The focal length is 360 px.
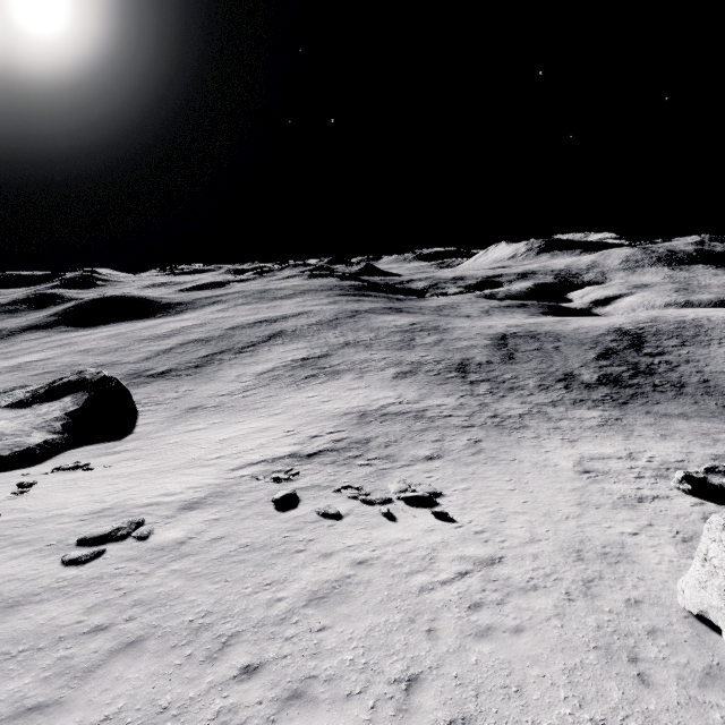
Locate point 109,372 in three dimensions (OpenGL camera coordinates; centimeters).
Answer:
(-4186, -159, -5994)

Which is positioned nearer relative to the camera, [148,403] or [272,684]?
[272,684]

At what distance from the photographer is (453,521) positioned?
13656 millimetres

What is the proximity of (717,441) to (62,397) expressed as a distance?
58.3 metres

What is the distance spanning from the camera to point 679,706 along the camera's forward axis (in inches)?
259

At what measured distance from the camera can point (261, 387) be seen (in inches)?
1784

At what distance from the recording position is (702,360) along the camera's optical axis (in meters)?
44.2

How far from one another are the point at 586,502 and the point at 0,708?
723 inches

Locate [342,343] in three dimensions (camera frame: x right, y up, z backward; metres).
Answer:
(-3.42, 3.22, -62.53)

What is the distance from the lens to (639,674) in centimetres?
719

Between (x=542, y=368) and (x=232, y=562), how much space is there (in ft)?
138

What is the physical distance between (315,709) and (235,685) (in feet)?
5.64

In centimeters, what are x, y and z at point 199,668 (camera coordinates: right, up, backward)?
(-337, -635, -751)

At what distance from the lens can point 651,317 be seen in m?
67.8

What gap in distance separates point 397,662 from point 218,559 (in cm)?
654

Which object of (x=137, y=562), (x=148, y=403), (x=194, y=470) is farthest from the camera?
(x=148, y=403)

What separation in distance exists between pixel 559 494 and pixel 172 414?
1485 inches

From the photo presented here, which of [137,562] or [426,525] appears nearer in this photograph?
[137,562]

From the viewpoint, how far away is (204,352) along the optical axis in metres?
67.1

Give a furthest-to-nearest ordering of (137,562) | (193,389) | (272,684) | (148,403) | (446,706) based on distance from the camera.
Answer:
(193,389) → (148,403) → (137,562) → (272,684) → (446,706)

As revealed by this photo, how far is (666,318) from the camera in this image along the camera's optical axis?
64438 mm

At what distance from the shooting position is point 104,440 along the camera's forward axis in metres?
31.7

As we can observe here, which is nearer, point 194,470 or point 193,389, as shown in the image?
point 194,470
